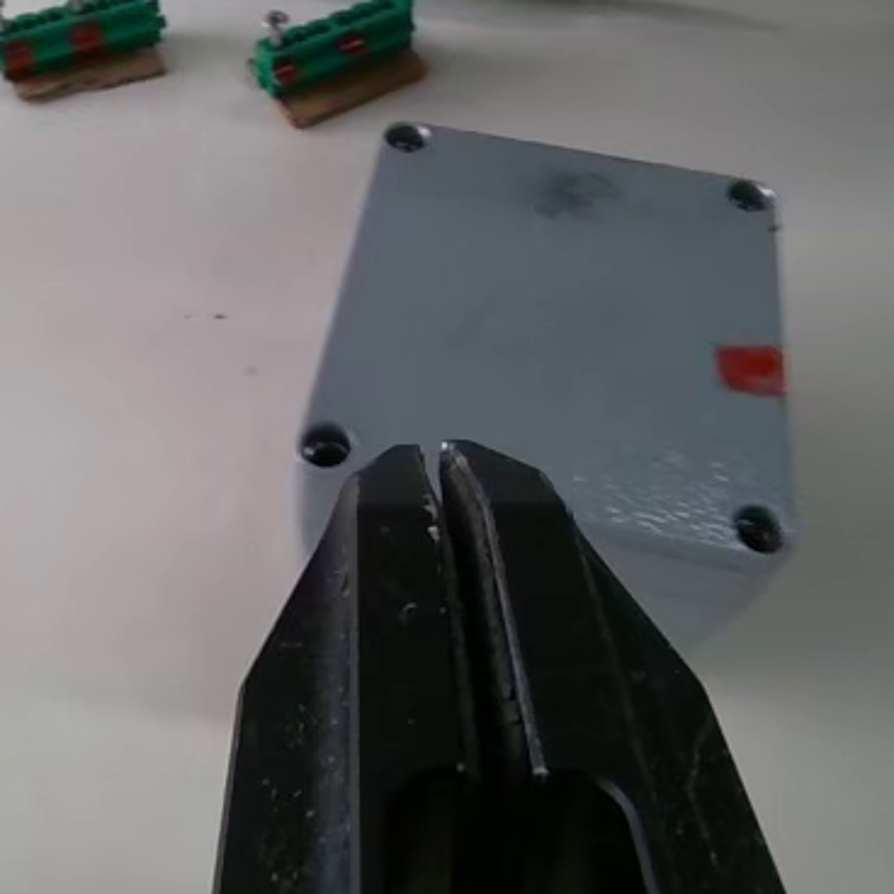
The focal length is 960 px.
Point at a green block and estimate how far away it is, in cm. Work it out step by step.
Location: (375, 27)
Edges: (256, 73), (411, 14)
Apparent span = sqrt((411 - 256)^2 + (73 - 14)^2) = 166 px
Physical span ≈ 4.6 cm
Distance from the camera = focal length * physical span / apparent span = 960 * 4.6 / 166 = 26.6 cm
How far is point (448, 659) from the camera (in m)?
0.064
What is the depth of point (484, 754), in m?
0.063
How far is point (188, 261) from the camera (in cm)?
23.2
